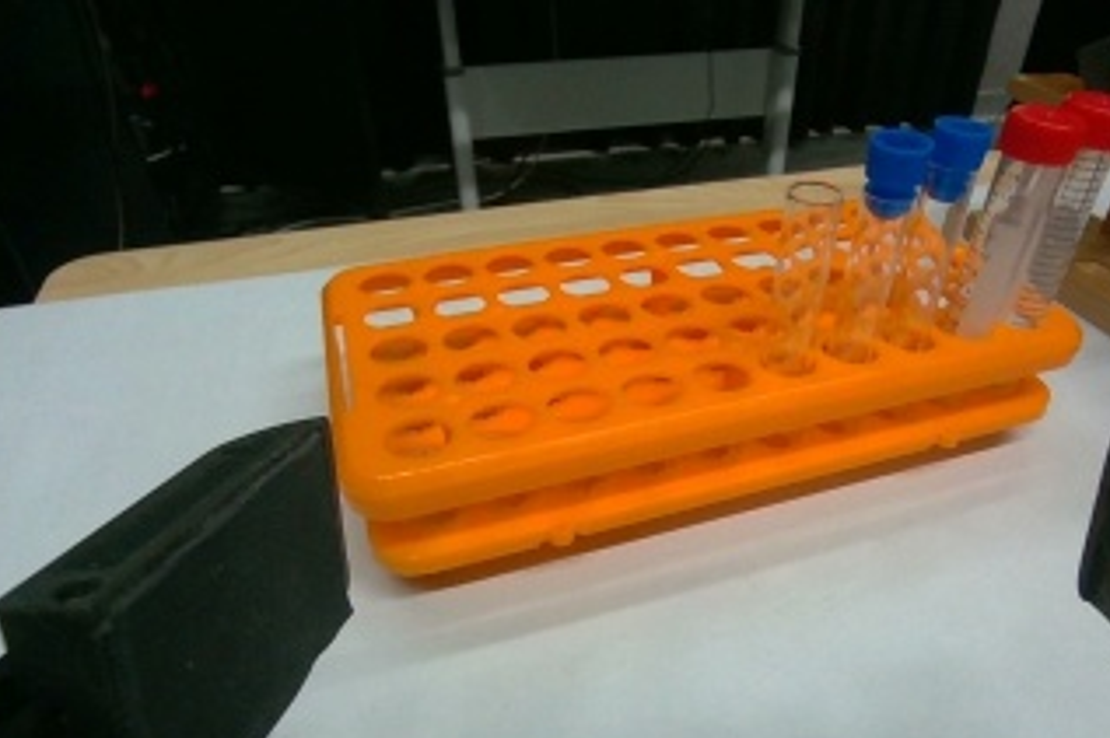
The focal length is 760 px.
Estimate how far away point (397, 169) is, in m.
2.122
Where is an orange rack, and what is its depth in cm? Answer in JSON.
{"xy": [562, 403], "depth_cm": 22.1}
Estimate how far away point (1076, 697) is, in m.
0.201
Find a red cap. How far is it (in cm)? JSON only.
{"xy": [1041, 141], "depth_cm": 20.4}
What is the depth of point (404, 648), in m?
0.209
